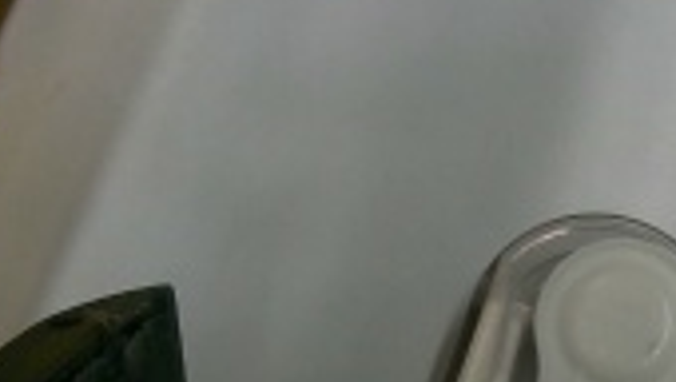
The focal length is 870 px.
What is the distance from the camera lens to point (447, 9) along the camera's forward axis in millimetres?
173

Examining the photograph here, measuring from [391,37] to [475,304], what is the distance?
6.3 cm

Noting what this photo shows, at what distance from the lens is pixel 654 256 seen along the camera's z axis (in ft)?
0.416

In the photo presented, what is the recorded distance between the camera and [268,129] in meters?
0.177

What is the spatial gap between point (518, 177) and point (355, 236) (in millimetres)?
32

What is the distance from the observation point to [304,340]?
0.160 meters

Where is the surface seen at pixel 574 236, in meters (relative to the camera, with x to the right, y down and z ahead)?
(0.037, 0.007, 0.132)

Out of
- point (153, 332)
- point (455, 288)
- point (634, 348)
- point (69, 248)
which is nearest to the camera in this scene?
point (153, 332)

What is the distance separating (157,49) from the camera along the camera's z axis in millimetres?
191

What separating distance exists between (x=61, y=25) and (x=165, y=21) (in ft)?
0.075

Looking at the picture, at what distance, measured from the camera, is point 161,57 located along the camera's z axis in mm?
190

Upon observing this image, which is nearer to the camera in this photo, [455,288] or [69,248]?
[455,288]

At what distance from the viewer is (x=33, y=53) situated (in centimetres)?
20.0

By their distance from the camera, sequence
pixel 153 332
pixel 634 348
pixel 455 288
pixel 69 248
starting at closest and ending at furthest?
1. pixel 153 332
2. pixel 634 348
3. pixel 455 288
4. pixel 69 248

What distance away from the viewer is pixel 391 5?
177 mm

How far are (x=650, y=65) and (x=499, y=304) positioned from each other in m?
0.058

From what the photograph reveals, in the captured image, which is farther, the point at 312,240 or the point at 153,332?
the point at 312,240

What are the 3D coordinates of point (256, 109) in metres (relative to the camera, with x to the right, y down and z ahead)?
(-0.015, -0.015, 0.179)

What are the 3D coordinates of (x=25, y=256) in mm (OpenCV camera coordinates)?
(-59, 14, 184)

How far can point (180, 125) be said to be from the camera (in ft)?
0.600

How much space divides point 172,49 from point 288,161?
0.118 feet

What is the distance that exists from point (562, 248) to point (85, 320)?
7.3cm
